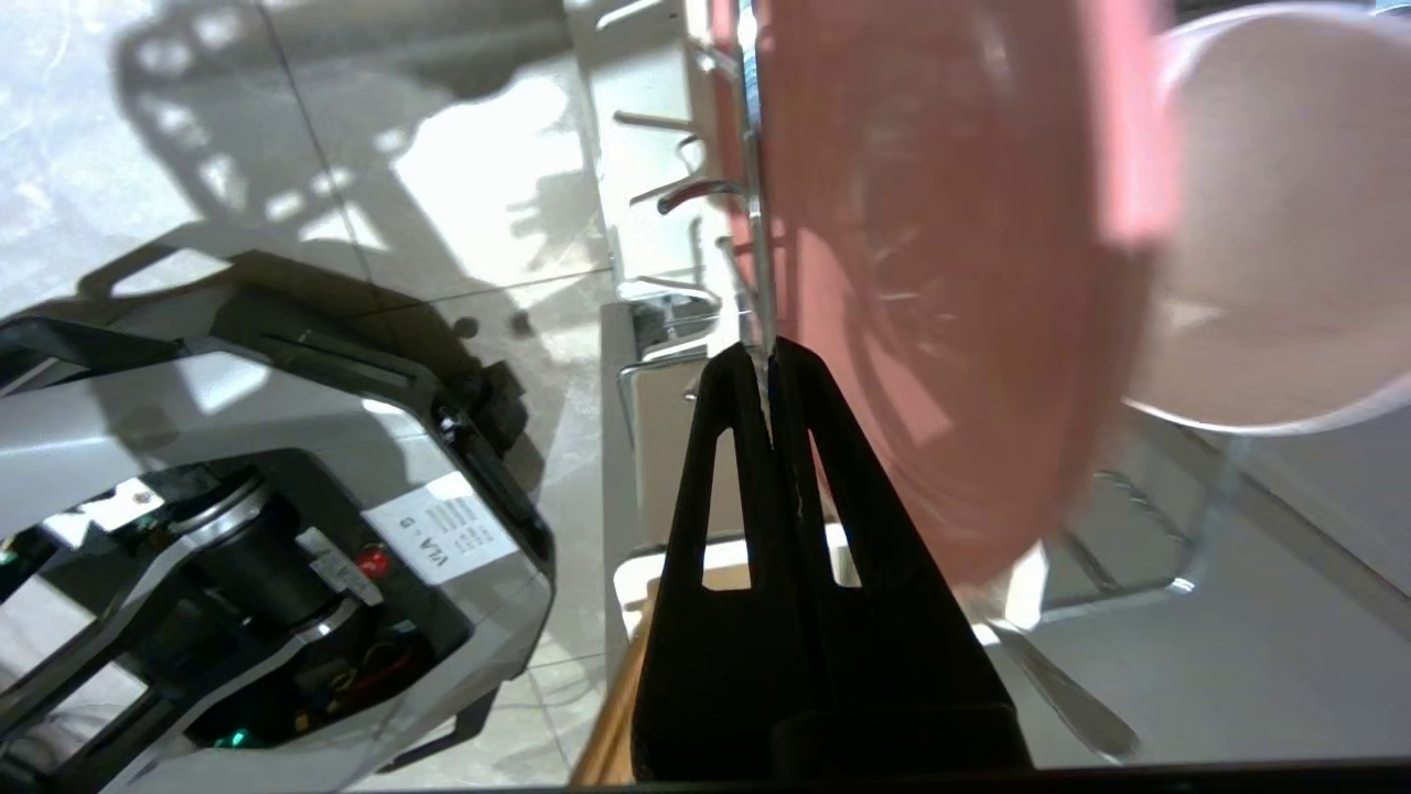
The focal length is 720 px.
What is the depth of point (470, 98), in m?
0.698
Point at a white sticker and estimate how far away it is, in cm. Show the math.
Position in the image: (438, 525)
Endpoints: (396, 551), (490, 509)
Apparent size = √((490 − 396)² + (551 − 509)²) = 103 px
Real size ≈ 9.6 cm
Distance from the camera = focal length × real size / apparent size = 720 × 9.6 / 103 = 67.1 cm
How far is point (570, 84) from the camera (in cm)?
70.9
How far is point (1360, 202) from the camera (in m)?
0.185
